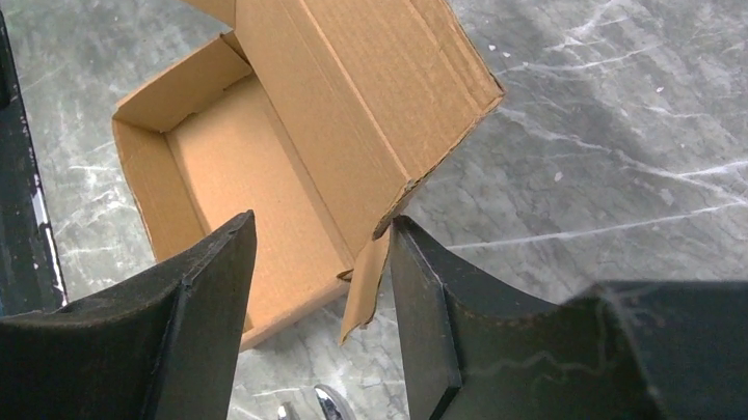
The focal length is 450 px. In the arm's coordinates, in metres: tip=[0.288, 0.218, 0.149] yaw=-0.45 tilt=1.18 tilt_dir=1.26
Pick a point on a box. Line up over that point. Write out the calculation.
Box: pixel (297, 124)
Where the gripper would land: (399, 260)
Error right in the picture ≈ -0.043 m
Error up in the picture ≈ 0.068 m
Picture right, in the arm's axes = (cos(yaw), sin(yaw)) = (cos(-0.45), sin(-0.45)) = (0.900, -0.435)
Picture up, in the arm's axes = (-sin(yaw), cos(yaw)) = (0.435, 0.900)
Move = error right * picture right + error up * picture up = -0.043 * (0.900, -0.435) + 0.068 * (0.435, 0.900) = (-0.009, 0.080) m
Goal = tip + move = (0.288, 0.218) + (-0.009, 0.080) = (0.279, 0.298) m
Length of the move = sqrt((-0.009)^2 + 0.080^2) = 0.081 m
Lined up before the move (within 0.02 m)? 0.081 >= 0.02, so no
